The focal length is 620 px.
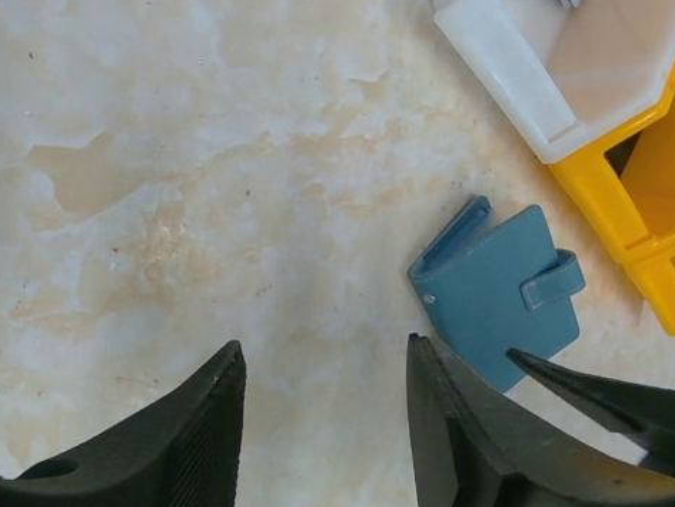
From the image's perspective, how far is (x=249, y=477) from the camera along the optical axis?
287 millimetres

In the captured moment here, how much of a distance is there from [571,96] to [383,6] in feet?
0.430

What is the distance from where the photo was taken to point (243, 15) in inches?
10.36

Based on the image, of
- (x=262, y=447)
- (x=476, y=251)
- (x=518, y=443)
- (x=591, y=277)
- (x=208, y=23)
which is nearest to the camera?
(x=518, y=443)

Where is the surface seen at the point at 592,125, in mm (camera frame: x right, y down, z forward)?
(143, -72, 348)

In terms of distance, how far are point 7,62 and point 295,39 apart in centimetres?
12.2

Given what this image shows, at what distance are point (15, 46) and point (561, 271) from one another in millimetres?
289

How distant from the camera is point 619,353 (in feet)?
1.668

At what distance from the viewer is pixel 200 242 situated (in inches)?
10.25

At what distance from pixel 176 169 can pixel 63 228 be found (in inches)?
1.96

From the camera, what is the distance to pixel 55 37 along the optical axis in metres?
0.218

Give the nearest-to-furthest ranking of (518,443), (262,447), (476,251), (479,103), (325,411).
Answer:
1. (518,443)
2. (262,447)
3. (325,411)
4. (476,251)
5. (479,103)

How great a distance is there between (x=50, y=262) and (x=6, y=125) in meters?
0.050

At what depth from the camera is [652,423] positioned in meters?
0.234

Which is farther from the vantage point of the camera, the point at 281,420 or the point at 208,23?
the point at 281,420

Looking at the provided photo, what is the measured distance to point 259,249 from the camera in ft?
0.917

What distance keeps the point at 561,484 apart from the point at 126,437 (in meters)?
0.058

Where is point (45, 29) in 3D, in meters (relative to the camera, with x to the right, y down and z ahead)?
(-0.102, -0.078, 0.215)

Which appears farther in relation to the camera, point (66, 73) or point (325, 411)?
point (325, 411)

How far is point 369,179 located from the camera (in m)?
0.317

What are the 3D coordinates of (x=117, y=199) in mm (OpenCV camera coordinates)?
(-84, -20, 237)

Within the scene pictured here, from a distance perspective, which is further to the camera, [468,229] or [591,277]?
[591,277]

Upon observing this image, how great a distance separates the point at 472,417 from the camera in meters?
0.097
